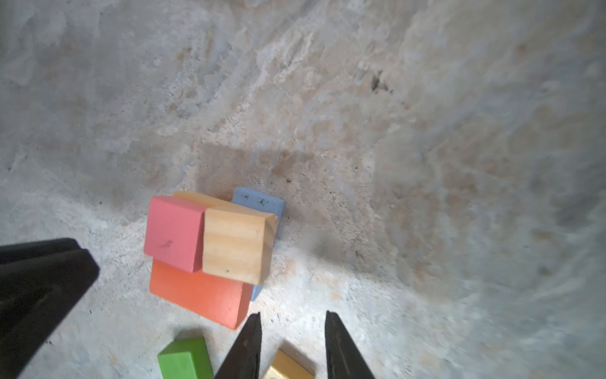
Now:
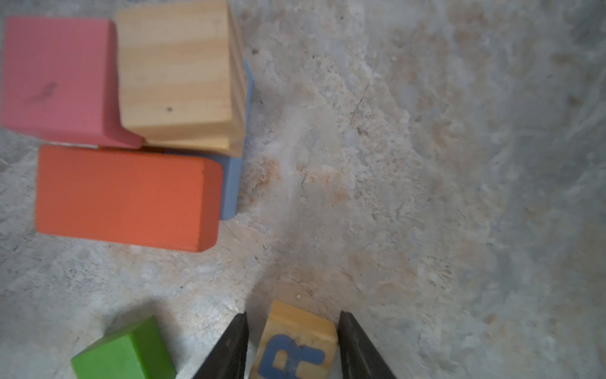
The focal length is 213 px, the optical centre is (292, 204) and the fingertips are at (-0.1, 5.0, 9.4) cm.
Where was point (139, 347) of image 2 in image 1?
[194, 360]
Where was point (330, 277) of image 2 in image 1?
[320, 347]
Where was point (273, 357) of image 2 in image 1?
out of view
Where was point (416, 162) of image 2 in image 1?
[397, 286]
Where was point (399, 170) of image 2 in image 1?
[383, 289]
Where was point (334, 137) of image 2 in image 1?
[337, 254]
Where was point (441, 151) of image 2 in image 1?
[419, 283]
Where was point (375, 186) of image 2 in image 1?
[363, 296]
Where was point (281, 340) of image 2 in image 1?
out of view
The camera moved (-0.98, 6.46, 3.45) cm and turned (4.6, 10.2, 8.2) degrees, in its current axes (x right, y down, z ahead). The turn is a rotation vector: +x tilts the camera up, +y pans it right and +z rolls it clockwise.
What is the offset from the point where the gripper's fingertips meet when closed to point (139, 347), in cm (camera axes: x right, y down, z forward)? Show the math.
In image 1: (194, 360)
Lens distortion: small, but non-square pixels can throw off triangulation
Estimated depth ≈ 9.1 cm
Right of the camera ≈ -6.6 cm
Down from the camera ≈ 5.7 cm
Offset = (right, down, depth) − fingertips = (-6.6, 5.7, 9.1) − (-0.1, 5.0, 9.4) = (-6.5, 0.7, -0.3) cm
Between the fingers? no
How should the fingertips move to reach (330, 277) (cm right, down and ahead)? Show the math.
In image 1: (320, 347)
Lens distortion: small, but non-square pixels can throw off triangulation
Estimated depth ≈ 9.8 cm
Right of the camera ≈ 1.8 cm
Down from the camera ≈ 3.1 cm
Offset = (right, down, depth) − fingertips = (1.8, 3.1, 9.8) − (-0.1, 5.0, 9.4) = (1.9, -1.9, 0.4) cm
Between the fingers? maybe
